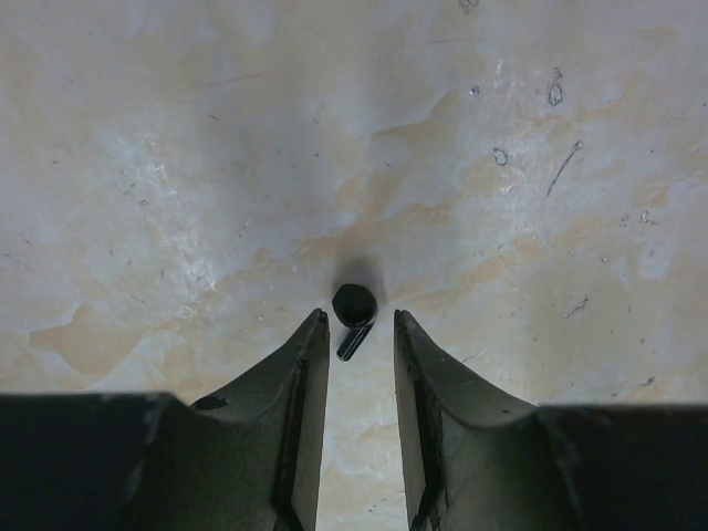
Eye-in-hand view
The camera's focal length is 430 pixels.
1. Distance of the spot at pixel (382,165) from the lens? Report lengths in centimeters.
14.0 centimeters.
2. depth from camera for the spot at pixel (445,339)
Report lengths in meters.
0.169 meters.
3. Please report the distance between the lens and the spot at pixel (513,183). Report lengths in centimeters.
14.3 centimeters.
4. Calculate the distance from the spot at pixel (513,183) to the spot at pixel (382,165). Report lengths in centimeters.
4.4 centimeters.
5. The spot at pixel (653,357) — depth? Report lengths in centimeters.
17.6 centimeters.
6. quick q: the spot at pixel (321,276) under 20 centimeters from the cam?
Yes.
